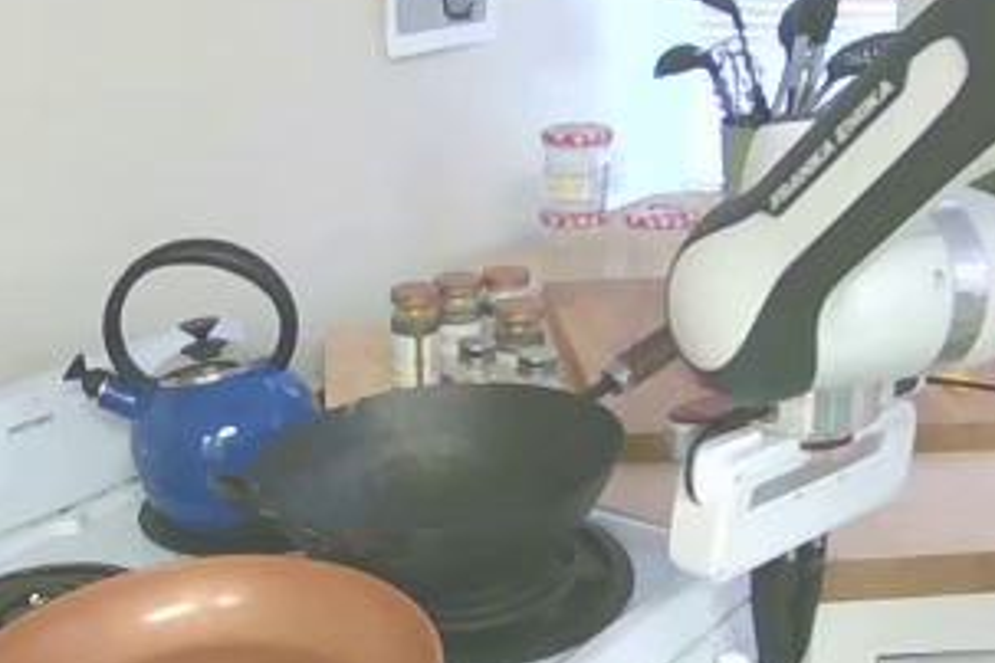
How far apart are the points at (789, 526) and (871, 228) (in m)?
0.27
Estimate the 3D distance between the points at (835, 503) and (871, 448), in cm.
4.7
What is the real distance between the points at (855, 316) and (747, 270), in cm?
5.6
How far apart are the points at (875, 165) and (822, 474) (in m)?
0.29
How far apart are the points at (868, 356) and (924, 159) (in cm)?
13.2
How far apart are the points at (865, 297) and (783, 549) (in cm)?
21.3
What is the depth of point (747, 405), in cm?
63.2
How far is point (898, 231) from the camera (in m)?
0.54
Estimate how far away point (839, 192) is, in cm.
54.2
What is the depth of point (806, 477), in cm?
76.2
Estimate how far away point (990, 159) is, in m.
0.50
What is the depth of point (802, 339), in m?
0.59
